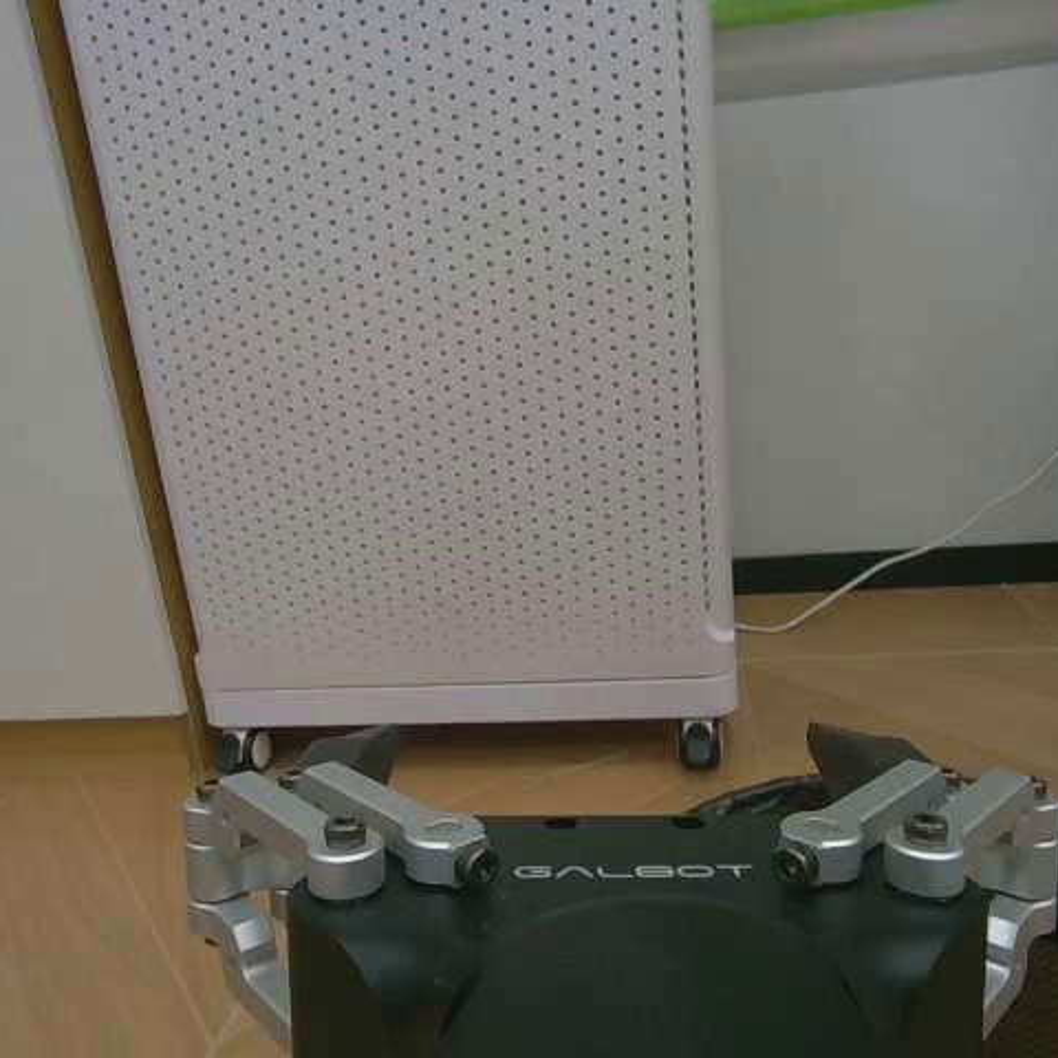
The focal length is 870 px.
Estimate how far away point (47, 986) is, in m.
0.647
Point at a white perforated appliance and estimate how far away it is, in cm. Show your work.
Pixel: (413, 225)
Endpoints: (141, 369), (718, 345)
Size in pixels = √((718 − 141)² + (369 − 345)²) = 577 px
Actual size ≈ 53.5 cm
Depth = focal length × actual size / size in pixels = 870 × 53.5 / 577 = 80.7 cm
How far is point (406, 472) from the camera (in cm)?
81.0
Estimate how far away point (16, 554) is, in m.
0.873
